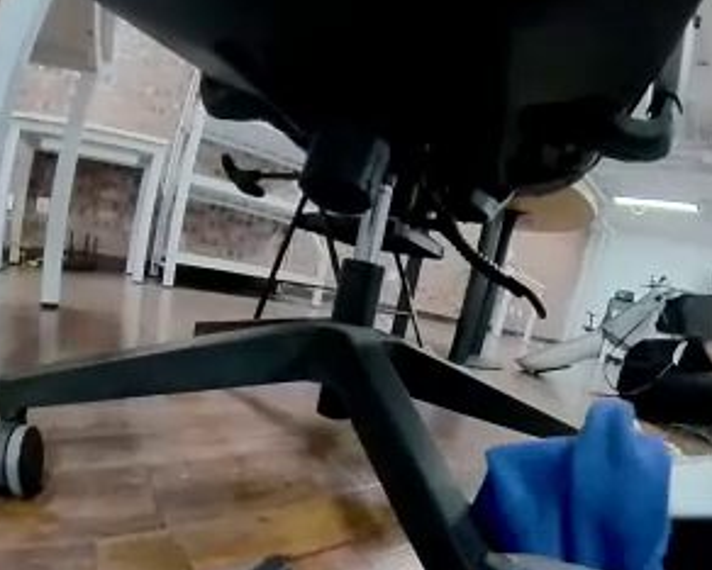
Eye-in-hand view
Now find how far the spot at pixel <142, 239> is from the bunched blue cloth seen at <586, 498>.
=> 2.30 m.
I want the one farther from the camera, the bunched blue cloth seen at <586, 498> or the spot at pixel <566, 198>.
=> The spot at pixel <566, 198>.
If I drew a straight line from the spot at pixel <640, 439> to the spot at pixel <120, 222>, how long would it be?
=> 2.77 m.
